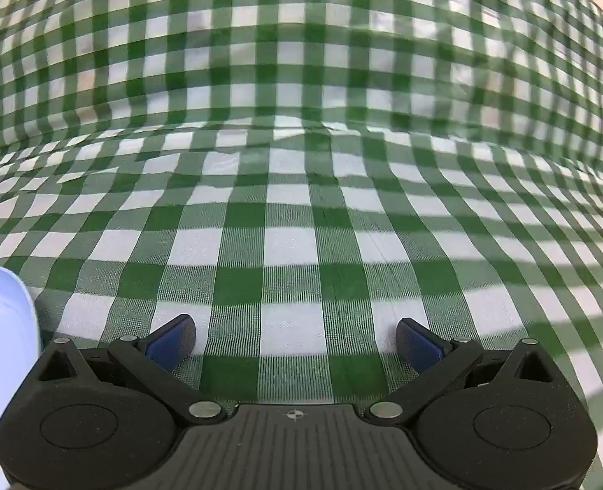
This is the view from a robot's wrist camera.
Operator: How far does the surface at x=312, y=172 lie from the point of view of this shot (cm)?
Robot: 24.3 centimetres
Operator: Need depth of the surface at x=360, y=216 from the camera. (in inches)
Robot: 7.8 inches
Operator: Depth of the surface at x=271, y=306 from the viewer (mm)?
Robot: 145 millimetres
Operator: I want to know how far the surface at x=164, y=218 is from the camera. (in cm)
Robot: 19.2 centimetres
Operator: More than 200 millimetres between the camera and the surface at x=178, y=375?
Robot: no
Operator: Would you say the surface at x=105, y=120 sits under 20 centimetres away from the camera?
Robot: no
